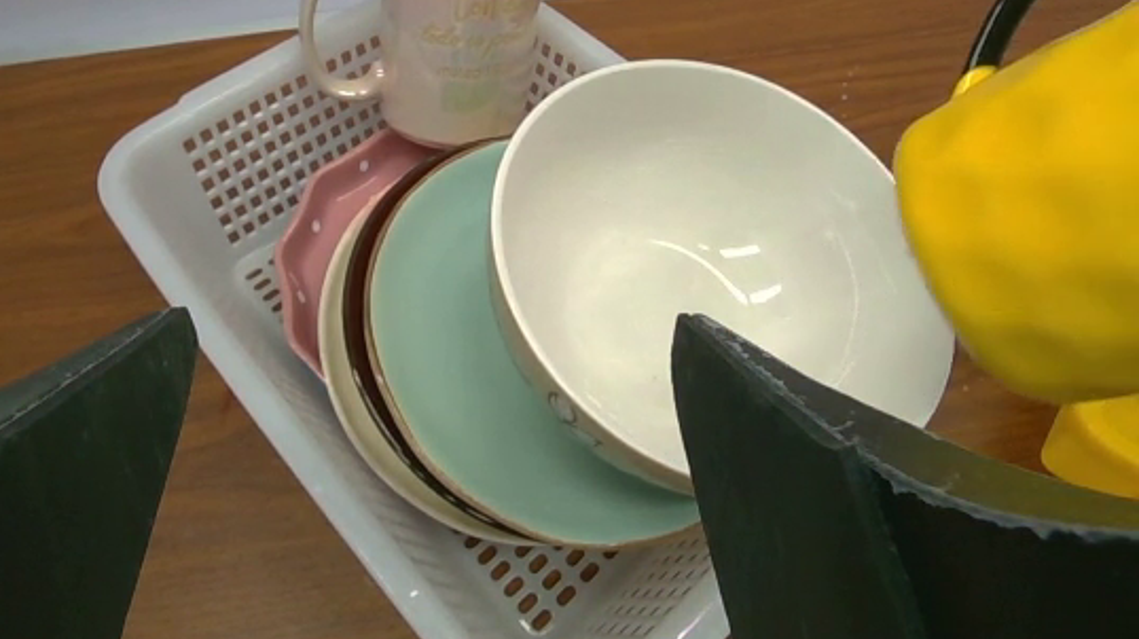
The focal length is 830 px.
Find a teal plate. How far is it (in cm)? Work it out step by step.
Location: (492, 441)
Opposite edges: (406, 198), (592, 547)
Span in the image = sqrt((592 - 406)^2 + (547 - 198)^2) = 395 px
True span ≈ 16.9 cm
Distance = focal length * true span / span in the image = 830 * 16.9 / 395 = 35.5 cm
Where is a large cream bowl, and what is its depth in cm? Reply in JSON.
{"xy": [665, 191], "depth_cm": 37.9}
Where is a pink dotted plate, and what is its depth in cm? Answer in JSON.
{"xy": [337, 193], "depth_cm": 46.8}
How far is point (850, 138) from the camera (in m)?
0.356
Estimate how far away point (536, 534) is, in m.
0.318
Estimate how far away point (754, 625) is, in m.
0.107
